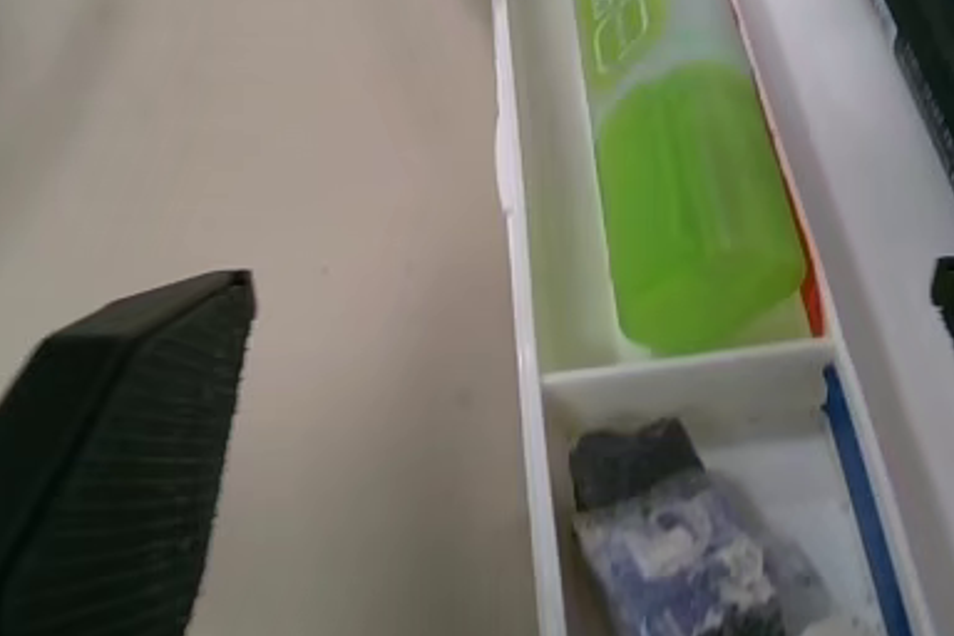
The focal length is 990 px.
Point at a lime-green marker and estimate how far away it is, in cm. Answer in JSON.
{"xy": [699, 229], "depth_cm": 13.1}
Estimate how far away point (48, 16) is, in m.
0.22
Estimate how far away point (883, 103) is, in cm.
16.9
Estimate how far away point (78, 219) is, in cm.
18.2
